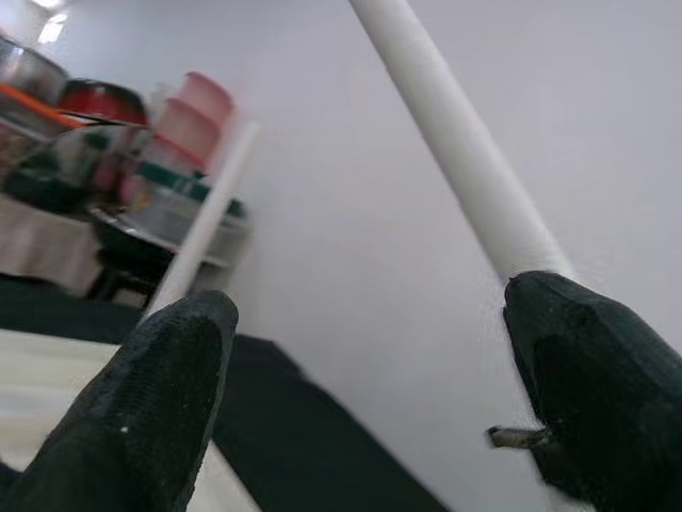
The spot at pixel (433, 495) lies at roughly 72.8cm from the camera.
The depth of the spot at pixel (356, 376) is 86.9cm.
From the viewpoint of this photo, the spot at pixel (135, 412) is 6.1cm away.
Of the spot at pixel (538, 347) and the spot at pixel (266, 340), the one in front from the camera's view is the spot at pixel (538, 347).
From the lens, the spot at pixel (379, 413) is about 82.8cm away.
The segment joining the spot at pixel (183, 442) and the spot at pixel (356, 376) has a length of 82.5cm.
